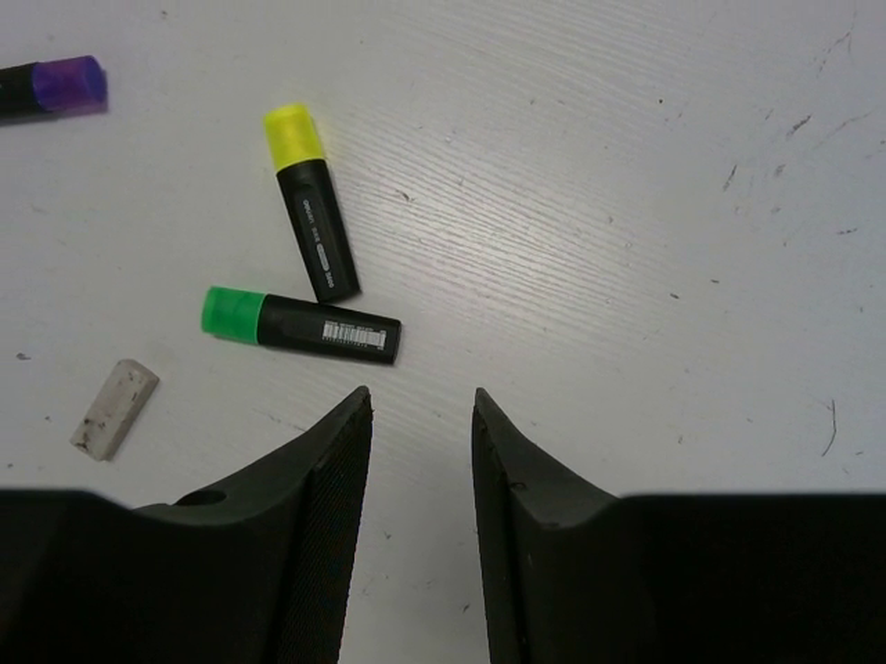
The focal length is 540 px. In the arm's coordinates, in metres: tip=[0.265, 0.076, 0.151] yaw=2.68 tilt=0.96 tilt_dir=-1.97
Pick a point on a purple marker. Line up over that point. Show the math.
Purple marker: at (35, 89)
Where the gripper would land: (454, 389)
Error right in the image ≈ -0.232 m
Error up in the image ≈ 0.163 m
Image right, in the arm's axes = (cos(yaw), sin(yaw)) = (cos(2.68), sin(2.68)) = (-0.895, 0.445)
Image up, in the arm's axes = (-sin(yaw), cos(yaw)) = (-0.445, -0.895)
Move = error right · image right + error up · image up = -0.232 · (-0.895, 0.445) + 0.163 · (-0.445, -0.895) = (0.135, -0.249) m
Target = tip + move = (0.265, 0.076) + (0.135, -0.249) = (0.400, -0.173) m
Distance to move = √(0.135² + (-0.249)²) = 0.283 m
Lined up to begin with (within 0.02 m)? 0.283 ≥ 0.02, so no
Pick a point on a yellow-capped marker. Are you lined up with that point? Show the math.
Yellow-capped marker: at (296, 151)
Where the gripper would land: (454, 389)
Error right in the image ≈ -0.082 m
Error up in the image ≈ 0.124 m
Image right, in the arm's axes = (cos(yaw), sin(yaw)) = (cos(2.68), sin(2.68)) = (-0.895, 0.445)
Image up, in the arm's axes = (-sin(yaw), cos(yaw)) = (-0.445, -0.895)
Move = error right · image right + error up · image up = -0.082 · (-0.895, 0.445) + 0.124 · (-0.445, -0.895) = (0.018, -0.147) m
Target = tip + move = (0.265, 0.076) + (0.018, -0.147) = (0.283, -0.071) m
Distance to move = √(0.018² + (-0.147)²) = 0.148 m
Lined up (within 0.02 m)? 0.148 ≥ 0.02, so no
